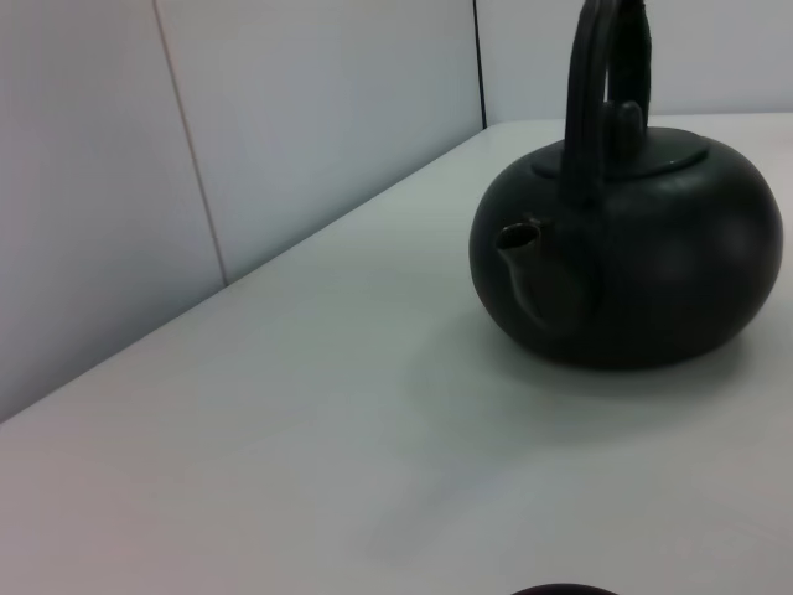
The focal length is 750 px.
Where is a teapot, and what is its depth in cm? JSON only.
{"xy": [644, 265], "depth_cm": 29.5}
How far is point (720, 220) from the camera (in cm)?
29.9
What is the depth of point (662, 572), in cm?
23.4
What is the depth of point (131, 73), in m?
0.443
